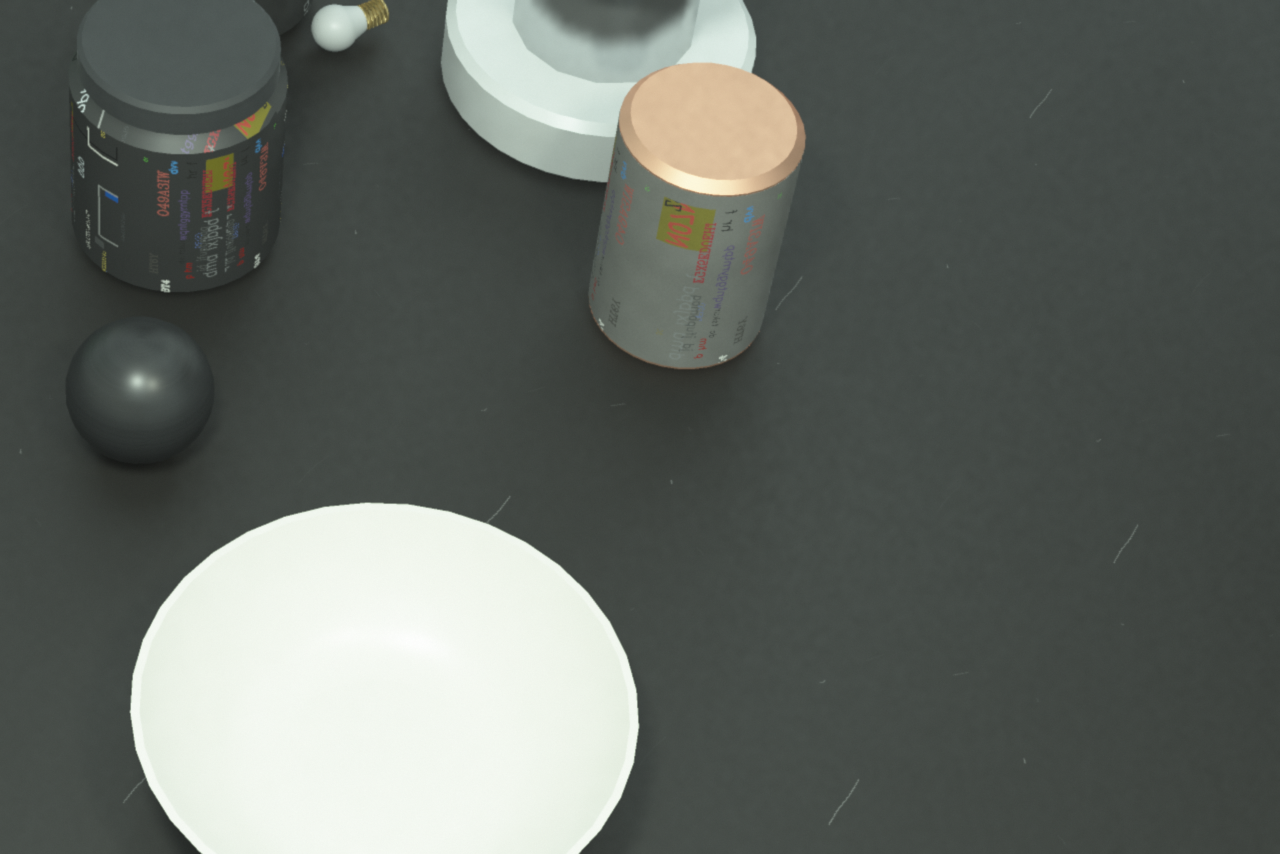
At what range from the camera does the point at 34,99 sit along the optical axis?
4.151 ft

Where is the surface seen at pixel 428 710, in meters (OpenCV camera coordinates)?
(-0.078, 0.104, 1.083)

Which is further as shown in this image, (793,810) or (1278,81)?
(1278,81)

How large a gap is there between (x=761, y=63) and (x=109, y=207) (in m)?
0.327

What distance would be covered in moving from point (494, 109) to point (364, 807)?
34.6cm

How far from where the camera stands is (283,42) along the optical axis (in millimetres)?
1308

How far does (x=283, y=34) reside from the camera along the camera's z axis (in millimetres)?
1312

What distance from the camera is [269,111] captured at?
1155 mm

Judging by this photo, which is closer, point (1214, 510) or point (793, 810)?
point (793, 810)

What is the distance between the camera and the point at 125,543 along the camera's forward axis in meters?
1.119

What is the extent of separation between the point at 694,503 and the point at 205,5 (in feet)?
0.907

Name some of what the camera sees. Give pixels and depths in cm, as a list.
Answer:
- jar (177,140): 113.7 cm
- can (694,214): 114.0 cm

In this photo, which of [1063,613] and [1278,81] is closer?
[1063,613]

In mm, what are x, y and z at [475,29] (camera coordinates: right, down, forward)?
(-72, -173, 1279)

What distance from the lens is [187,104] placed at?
1127 millimetres

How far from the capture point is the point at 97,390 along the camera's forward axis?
110.6 cm

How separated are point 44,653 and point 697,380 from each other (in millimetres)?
293

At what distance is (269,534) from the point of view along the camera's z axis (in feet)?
3.528
